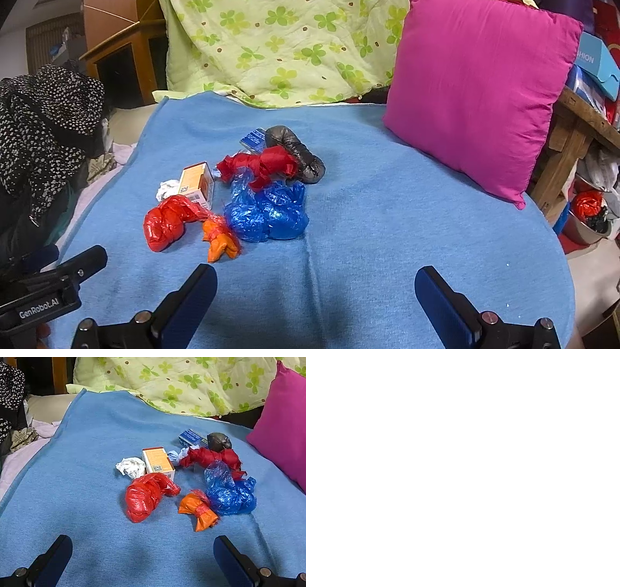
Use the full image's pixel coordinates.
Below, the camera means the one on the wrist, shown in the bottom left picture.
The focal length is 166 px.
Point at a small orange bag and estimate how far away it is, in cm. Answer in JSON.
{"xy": [199, 510], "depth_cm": 25.9}
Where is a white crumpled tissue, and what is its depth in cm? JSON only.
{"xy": [130, 467], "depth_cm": 31.8}
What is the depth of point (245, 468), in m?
0.387
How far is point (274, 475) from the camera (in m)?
0.381
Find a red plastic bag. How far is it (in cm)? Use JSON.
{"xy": [145, 496], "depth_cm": 25.2}
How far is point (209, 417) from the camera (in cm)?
77.3
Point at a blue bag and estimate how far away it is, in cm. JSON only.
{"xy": [230, 490], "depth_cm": 24.9}
